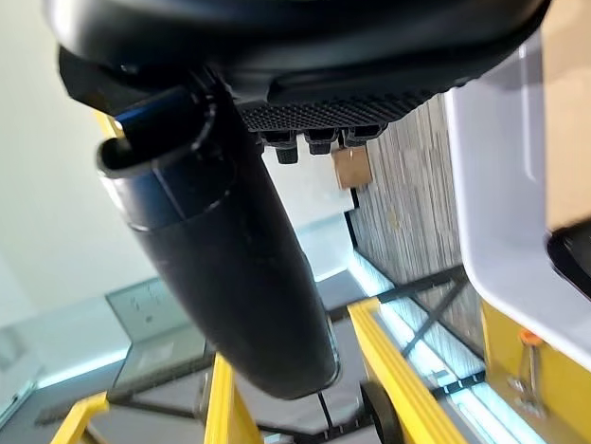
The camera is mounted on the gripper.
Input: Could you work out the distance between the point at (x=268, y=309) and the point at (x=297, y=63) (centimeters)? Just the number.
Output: 5
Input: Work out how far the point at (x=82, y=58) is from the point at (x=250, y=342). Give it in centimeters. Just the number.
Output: 6
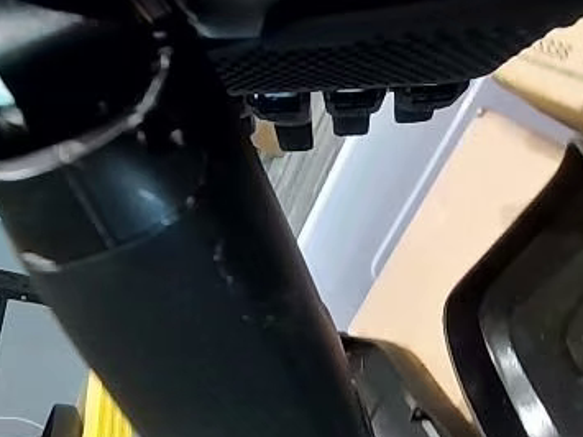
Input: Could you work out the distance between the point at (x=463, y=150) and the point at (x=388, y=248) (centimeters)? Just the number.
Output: 13
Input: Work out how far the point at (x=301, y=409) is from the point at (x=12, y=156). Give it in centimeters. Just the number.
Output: 5
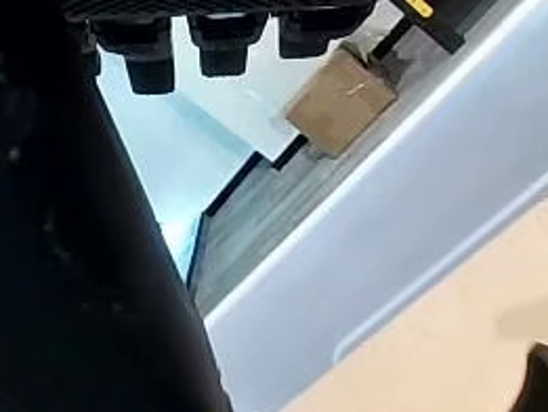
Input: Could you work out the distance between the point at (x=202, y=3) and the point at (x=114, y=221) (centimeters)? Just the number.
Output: 3
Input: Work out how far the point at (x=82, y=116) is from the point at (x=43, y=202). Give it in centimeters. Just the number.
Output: 1
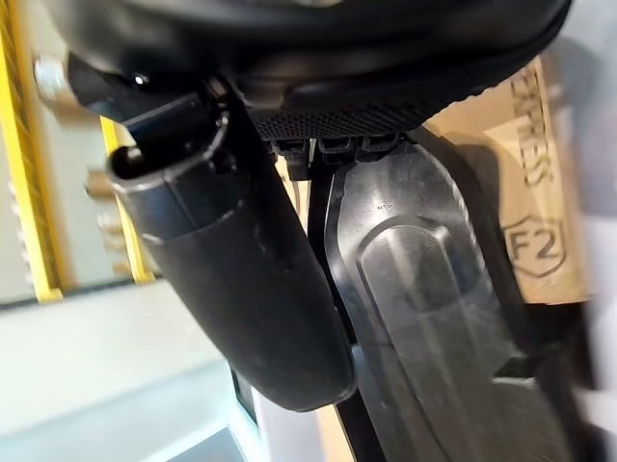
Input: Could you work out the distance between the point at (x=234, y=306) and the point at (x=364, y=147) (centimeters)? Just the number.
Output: 8
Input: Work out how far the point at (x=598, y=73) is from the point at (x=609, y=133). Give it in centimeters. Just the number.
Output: 2
